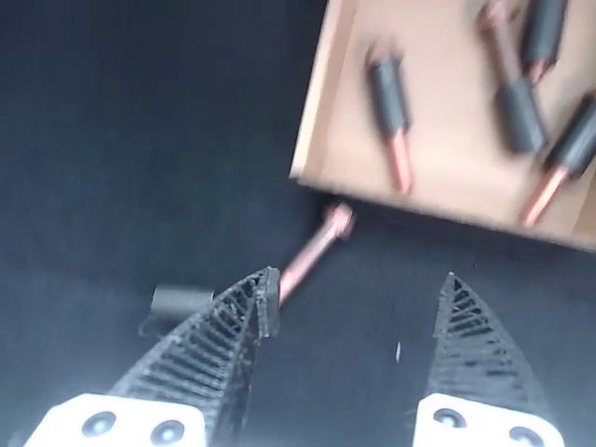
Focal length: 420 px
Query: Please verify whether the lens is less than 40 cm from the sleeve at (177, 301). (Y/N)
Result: Y.
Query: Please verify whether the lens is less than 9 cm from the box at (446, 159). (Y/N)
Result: N.
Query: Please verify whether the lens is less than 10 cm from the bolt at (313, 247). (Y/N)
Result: N.
